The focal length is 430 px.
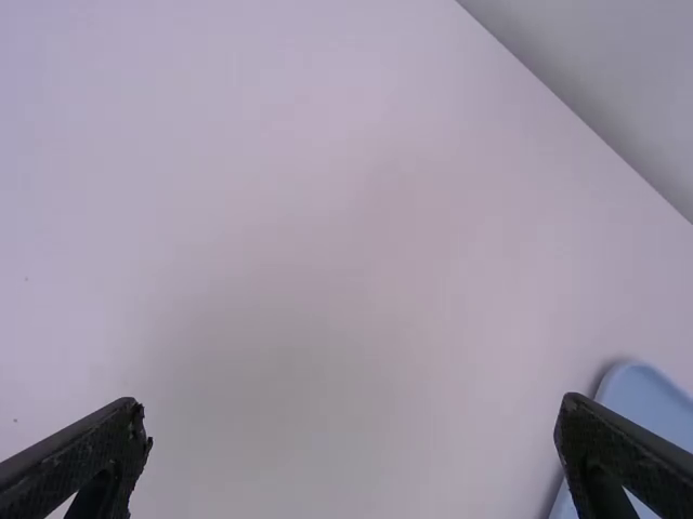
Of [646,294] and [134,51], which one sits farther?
[646,294]

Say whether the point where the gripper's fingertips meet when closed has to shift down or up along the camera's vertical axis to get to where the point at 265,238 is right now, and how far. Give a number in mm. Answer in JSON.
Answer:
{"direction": "up", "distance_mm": 49}

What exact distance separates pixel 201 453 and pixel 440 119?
0.246 meters

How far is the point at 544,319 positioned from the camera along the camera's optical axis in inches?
11.51

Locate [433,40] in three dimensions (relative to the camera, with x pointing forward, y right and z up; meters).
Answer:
(0.292, 0.059, 0.155)

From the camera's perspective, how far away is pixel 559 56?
31.9cm

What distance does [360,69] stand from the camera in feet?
0.882

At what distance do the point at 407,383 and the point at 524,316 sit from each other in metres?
0.098

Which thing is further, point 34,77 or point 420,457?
point 420,457

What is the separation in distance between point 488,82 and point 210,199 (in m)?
0.214

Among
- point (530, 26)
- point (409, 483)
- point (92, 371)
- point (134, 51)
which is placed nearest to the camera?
point (92, 371)

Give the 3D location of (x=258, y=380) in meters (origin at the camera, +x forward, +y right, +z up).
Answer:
(0.224, -0.047, -0.061)

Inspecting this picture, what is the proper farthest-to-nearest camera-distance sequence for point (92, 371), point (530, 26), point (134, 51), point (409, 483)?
point (530, 26) > point (409, 483) > point (134, 51) > point (92, 371)

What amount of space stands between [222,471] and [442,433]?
128mm

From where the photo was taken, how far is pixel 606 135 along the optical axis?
35.1 cm

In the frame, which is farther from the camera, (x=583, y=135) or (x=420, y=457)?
(x=583, y=135)

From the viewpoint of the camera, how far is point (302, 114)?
25.2cm

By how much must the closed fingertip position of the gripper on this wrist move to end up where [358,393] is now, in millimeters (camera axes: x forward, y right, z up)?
(147, 6, -38)

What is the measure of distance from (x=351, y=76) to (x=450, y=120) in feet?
0.243

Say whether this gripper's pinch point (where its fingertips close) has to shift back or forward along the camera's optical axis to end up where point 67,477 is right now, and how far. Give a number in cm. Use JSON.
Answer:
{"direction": "back", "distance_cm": 2.4}

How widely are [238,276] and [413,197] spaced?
11.9cm

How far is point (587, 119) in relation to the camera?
34.8cm

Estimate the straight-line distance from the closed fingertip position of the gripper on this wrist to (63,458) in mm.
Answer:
54

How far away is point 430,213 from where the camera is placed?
0.273 metres

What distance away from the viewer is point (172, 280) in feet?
0.709

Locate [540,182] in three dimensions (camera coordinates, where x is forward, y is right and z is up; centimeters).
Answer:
(30.8, 14.0, 6.0)

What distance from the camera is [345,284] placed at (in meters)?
0.247
